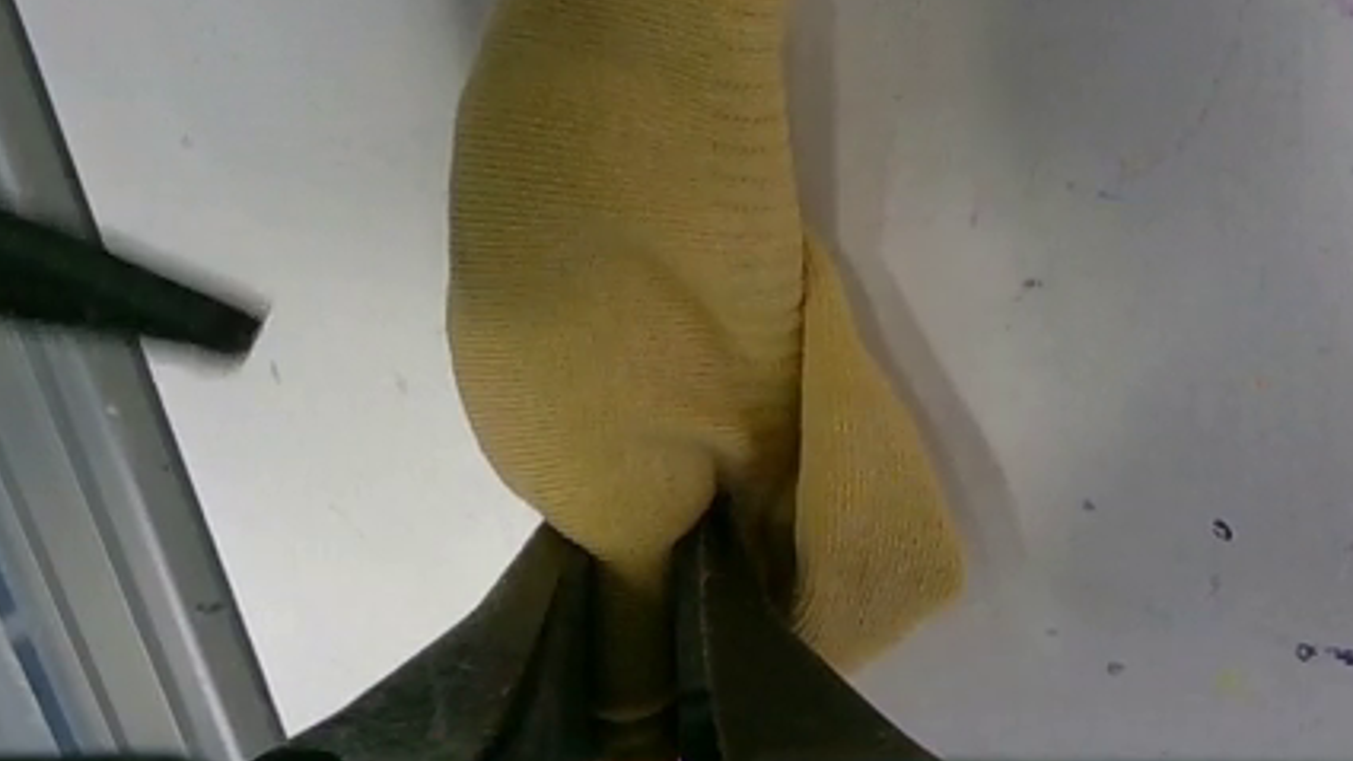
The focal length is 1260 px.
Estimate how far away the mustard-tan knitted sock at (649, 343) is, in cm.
12.7
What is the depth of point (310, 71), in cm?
16.5
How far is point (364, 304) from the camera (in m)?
0.177
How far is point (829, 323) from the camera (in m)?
0.125
